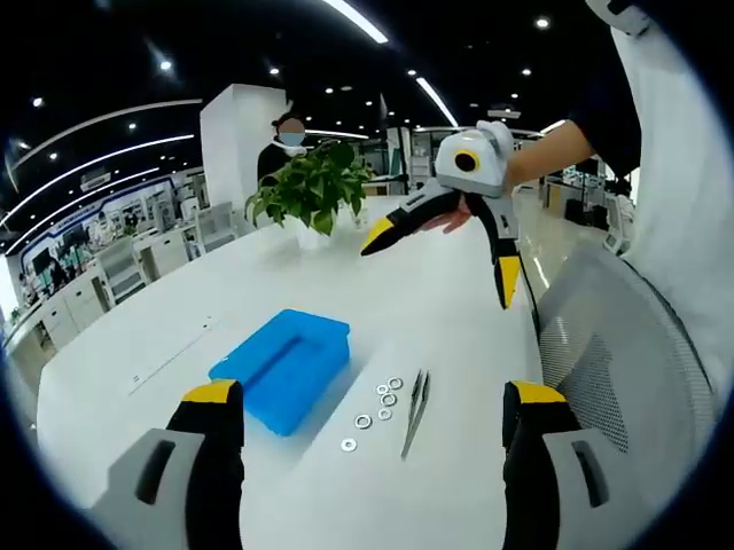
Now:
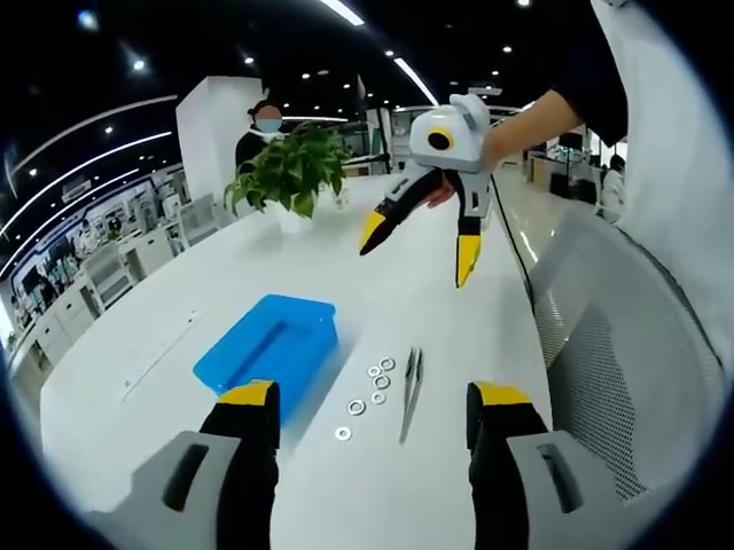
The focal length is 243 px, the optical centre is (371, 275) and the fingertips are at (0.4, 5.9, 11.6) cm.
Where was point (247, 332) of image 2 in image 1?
[263, 343]
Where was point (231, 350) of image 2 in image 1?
[246, 358]
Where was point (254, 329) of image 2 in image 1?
[270, 340]
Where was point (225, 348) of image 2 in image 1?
[241, 356]
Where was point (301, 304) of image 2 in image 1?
[317, 320]
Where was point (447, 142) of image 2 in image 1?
[473, 164]
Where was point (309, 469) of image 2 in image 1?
[314, 476]
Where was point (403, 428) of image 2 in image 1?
[406, 444]
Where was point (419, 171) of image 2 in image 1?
[437, 190]
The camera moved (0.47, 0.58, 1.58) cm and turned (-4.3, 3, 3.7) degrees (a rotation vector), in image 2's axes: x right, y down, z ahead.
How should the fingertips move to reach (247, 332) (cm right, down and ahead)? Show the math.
In image 1: (263, 343)
Lens distortion: too large to triangulate
Depth by eye ≈ 29.6 cm
Right of the camera ≈ -17.2 cm
Down from the camera ≈ 7.9 cm
Offset = (right, down, depth) - fingertips = (-17.2, 7.9, 29.6) - (0.4, 5.9, 11.6) = (-17.6, 2.0, 18.0) cm
If I closed now, would that point be between the fingertips? no
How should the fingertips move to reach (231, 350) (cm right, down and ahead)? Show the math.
In image 1: (246, 358)
Lens distortion: too large to triangulate
Depth by eye ≈ 26.8 cm
Right of the camera ≈ -18.4 cm
Down from the camera ≈ 9.8 cm
Offset = (right, down, depth) - fingertips = (-18.4, 9.8, 26.8) - (0.4, 5.9, 11.6) = (-18.8, 3.9, 15.2) cm
If I closed now, would that point be between the fingertips? no
